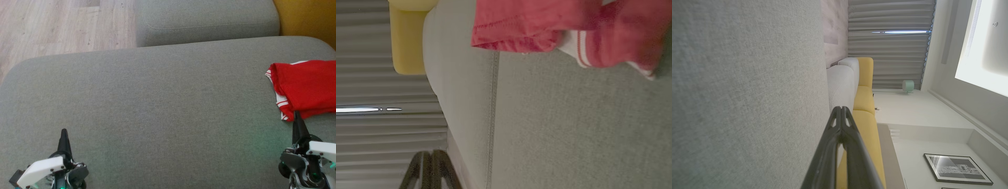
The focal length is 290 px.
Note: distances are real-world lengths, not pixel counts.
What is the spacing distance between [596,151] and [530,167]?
3.70 inches

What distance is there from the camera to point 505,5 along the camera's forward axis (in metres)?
0.230

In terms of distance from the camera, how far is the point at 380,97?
136.99 inches

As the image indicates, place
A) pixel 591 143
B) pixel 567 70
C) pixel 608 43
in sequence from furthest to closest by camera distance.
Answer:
pixel 567 70
pixel 591 143
pixel 608 43

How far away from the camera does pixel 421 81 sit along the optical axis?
358.3cm

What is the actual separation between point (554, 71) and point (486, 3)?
7.6cm

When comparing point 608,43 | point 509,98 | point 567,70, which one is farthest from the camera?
point 509,98

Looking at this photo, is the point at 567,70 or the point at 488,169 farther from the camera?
the point at 488,169

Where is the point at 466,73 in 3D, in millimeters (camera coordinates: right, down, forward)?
(-84, -47, 672)

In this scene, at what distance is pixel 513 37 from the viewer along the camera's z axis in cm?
23.7

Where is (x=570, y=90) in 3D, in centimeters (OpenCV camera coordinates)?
(4.4, -0.2, 21.8)

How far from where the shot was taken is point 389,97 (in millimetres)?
3511

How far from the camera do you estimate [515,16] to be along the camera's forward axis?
22.7cm

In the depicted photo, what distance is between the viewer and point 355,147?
3508mm

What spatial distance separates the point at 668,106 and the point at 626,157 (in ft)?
0.113

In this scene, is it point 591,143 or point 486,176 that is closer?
point 591,143

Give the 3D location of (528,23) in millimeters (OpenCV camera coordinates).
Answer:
(15, -49, 223)

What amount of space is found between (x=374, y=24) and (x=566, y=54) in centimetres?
353.4

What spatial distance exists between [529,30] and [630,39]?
9.3cm

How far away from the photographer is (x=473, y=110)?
64.2cm

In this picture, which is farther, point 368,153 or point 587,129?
point 368,153

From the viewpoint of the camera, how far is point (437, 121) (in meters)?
3.753

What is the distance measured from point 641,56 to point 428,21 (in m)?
2.069
